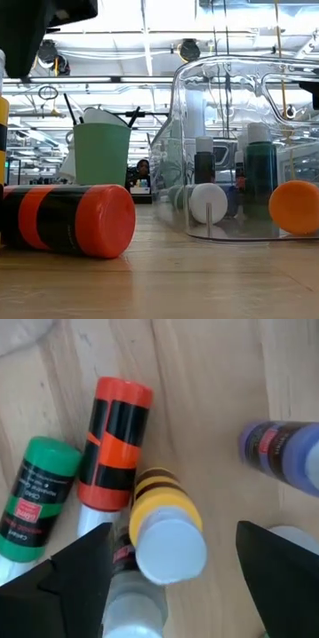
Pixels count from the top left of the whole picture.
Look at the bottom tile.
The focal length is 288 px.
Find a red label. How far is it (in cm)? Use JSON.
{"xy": [29, 508], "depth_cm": 16.5}
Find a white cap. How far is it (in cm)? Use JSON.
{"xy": [162, 527], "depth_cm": 10.5}
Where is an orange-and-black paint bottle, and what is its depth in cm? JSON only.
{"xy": [114, 443], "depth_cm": 15.8}
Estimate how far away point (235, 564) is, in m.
0.211
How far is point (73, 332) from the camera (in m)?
0.175
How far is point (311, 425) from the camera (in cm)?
12.5
